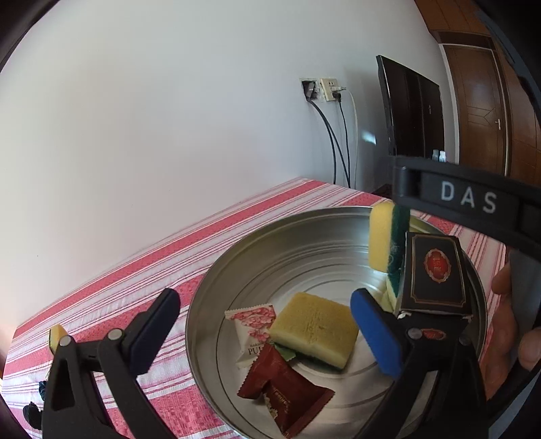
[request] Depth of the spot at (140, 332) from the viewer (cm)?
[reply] In this image, the depth of the spot at (140, 332) is roughly 6.6 cm.
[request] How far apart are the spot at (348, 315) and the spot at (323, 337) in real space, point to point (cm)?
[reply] Measured point to point, the spot at (348, 315) and the spot at (323, 337) are 3.1 cm apart.
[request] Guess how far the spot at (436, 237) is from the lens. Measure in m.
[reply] The depth of the spot at (436, 237) is 0.129 m.
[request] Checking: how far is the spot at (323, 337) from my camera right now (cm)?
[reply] Seen from the camera, the spot at (323, 337) lies at a depth of 13.9 cm.
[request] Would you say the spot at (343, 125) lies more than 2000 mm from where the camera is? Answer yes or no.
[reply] no
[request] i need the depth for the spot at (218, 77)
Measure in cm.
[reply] Seen from the camera, the spot at (218, 77) lies at a depth of 39.7 cm.
